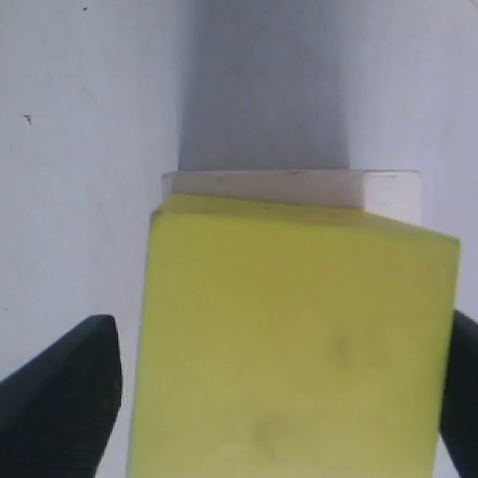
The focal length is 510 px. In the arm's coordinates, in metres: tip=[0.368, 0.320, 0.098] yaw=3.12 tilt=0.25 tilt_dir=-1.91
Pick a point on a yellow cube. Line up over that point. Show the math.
Yellow cube: at (295, 325)
Going straight down, the gripper lands at: (273, 350)
Offset right in the image ≈ 0.002 m
Offset up in the image ≈ 0.014 m
Image right, in the arm's axes = (cos(yaw), sin(yaw)) = (cos(3.12), sin(3.12)) = (-1.000, 0.022)
Image up, in the arm's axes = (-sin(yaw), cos(yaw)) = (-0.022, -1.000)
Move = offset right * image right + offset up * image up = 0.002 * (-1.000, 0.022) + 0.014 * (-0.022, -1.000) = (-0.002, -0.014) m
Target = tip + move = (0.368, 0.320) + (-0.002, -0.014) = (0.366, 0.306) m
Length of the move = sqrt((-0.002)^2 + (-0.014)^2) = 0.014 m
Lined up before the move (within 0.02 m)? 0.014 < 0.02, so yes
